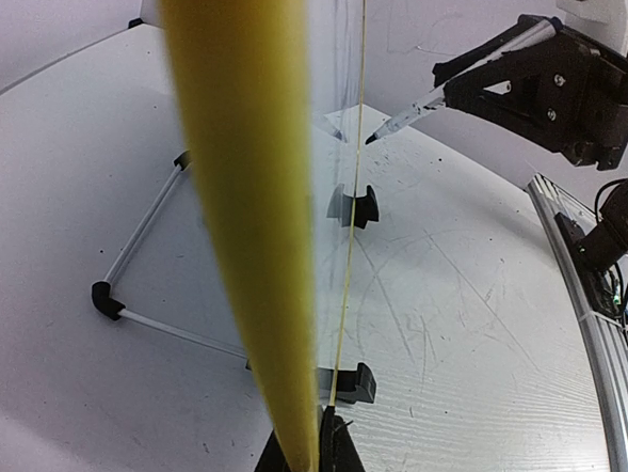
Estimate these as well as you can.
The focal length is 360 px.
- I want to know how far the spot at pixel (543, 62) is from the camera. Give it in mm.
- 142 mm
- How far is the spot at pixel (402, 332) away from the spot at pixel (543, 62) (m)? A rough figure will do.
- 0.20 m
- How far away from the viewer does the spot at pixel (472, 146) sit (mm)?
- 541 mm
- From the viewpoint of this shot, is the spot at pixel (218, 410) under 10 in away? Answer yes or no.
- yes
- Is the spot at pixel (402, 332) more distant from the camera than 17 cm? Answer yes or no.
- yes
